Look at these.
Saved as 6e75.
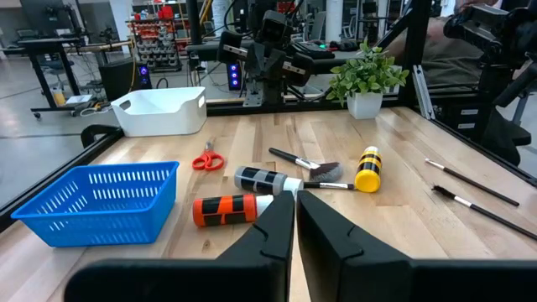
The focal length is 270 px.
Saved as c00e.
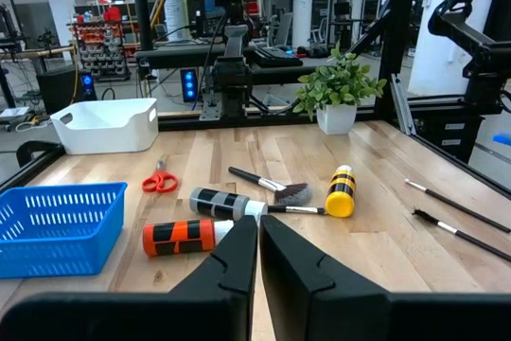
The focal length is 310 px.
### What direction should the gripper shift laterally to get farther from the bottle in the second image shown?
left

